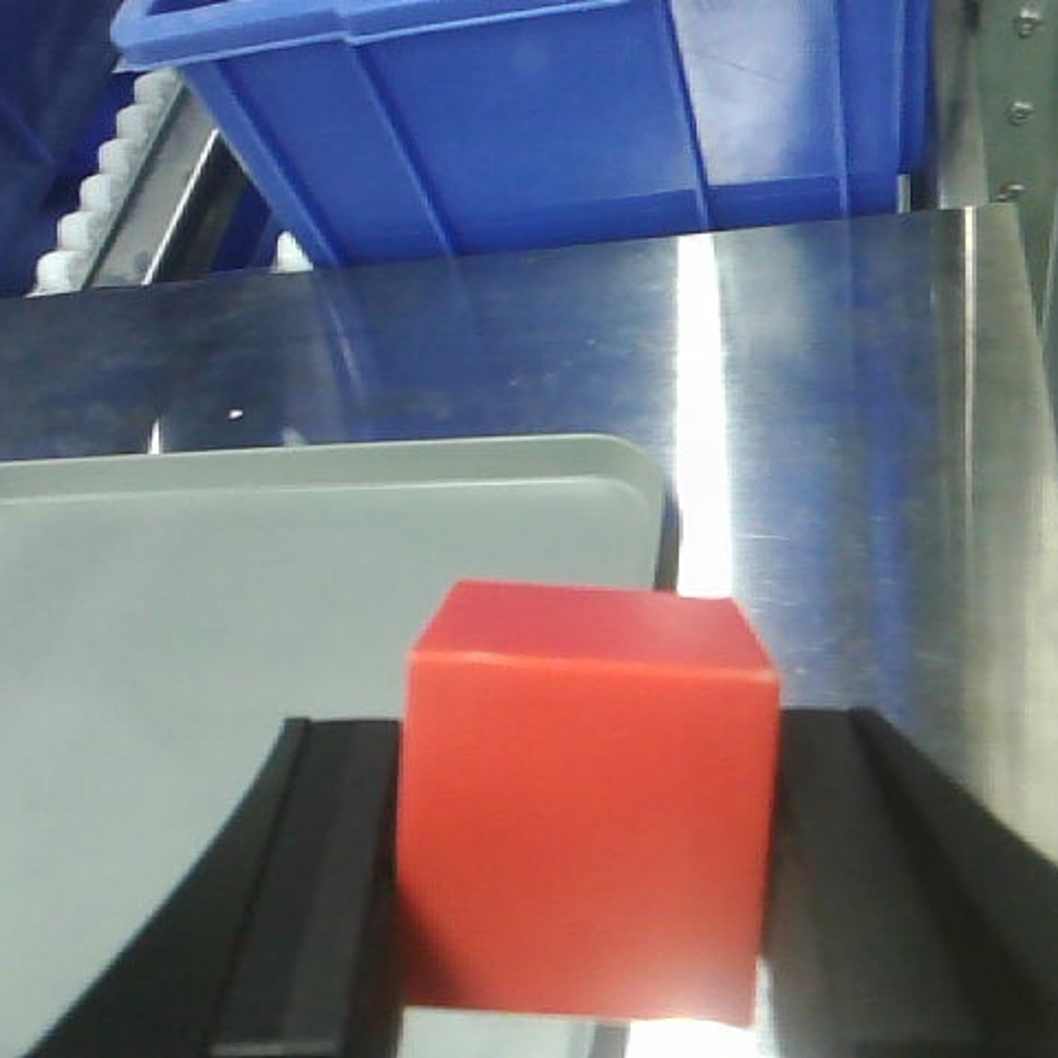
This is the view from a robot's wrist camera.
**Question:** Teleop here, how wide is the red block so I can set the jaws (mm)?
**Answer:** 34 mm

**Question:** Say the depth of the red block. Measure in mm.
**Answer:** 98 mm

